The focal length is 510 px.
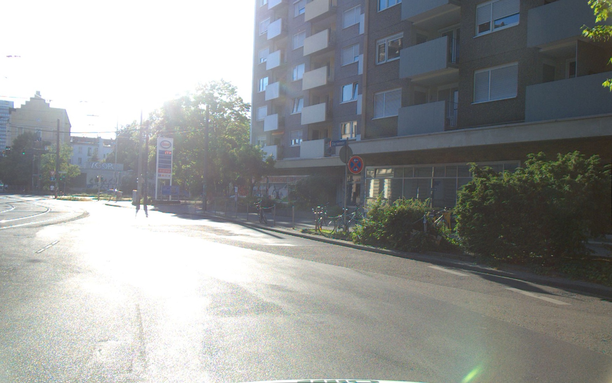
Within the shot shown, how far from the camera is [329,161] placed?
1519 inches

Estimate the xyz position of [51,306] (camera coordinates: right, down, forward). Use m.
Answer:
(-3.41, 1.48, 6.76)

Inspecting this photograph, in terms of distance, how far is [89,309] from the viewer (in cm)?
664

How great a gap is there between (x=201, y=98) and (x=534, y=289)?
194ft

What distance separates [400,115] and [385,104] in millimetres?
2441

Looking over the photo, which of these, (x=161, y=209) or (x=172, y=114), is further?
(x=172, y=114)

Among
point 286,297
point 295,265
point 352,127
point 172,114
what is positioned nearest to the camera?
point 286,297

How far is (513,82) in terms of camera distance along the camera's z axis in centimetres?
2096

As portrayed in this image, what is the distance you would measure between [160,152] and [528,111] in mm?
47137

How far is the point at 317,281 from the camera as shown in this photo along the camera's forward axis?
903 cm

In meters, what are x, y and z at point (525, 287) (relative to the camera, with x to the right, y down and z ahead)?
(3.86, 1.69, 9.27)

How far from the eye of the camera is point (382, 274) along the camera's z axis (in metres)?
10.1

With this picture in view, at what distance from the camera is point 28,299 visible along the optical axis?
23.6 feet

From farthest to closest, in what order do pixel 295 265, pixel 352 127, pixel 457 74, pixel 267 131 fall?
pixel 267 131 → pixel 352 127 → pixel 457 74 → pixel 295 265

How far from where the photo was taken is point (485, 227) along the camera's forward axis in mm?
12019

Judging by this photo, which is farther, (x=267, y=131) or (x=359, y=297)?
(x=267, y=131)

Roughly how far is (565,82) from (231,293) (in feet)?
50.8

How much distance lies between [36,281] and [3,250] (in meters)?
4.25

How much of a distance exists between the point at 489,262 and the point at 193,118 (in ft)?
190

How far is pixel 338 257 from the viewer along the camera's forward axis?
13064 millimetres

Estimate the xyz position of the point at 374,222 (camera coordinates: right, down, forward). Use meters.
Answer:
(1.98, 1.01, 16.13)

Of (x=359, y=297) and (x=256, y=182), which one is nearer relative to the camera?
(x=359, y=297)

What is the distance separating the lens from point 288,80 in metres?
46.8
